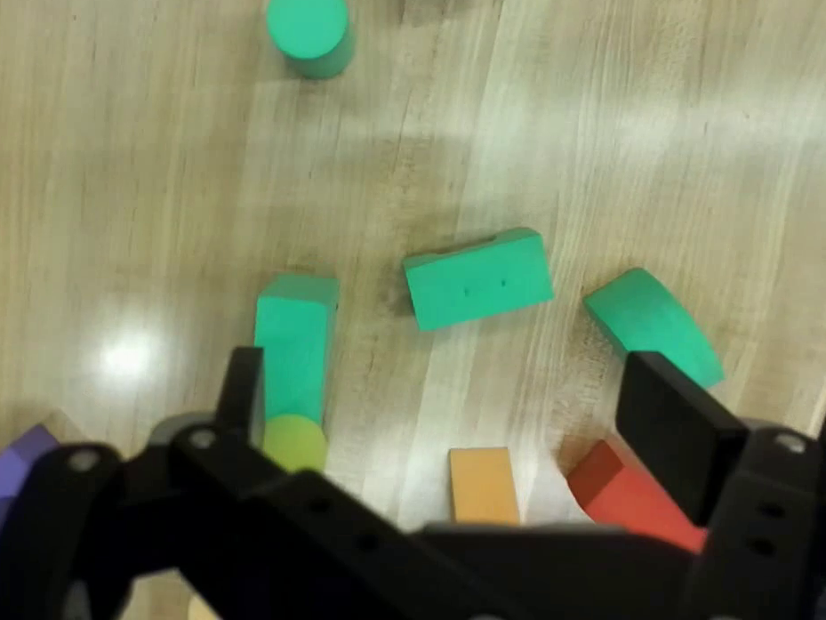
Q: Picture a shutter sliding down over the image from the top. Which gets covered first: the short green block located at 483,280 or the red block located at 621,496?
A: the short green block
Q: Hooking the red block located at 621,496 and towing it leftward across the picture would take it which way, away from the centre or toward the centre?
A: toward the centre
